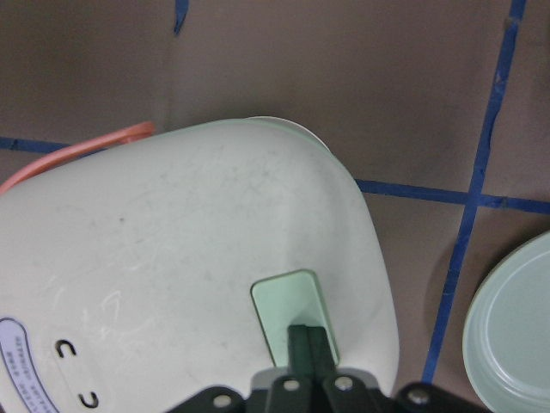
In this image, the depth of the pale green button at (280,309) is roughly 15.0 centimeters.
Along the camera's viewing axis, point (89,105) is 32.2 centimeters out.
In this photo, of point (219,211) and point (204,27), the one closer to the camera is point (219,211).
The distance between the lens and point (298,234) is 14.4 centimeters.
The z-distance from the camera to point (347,148) is 31.6 centimeters.
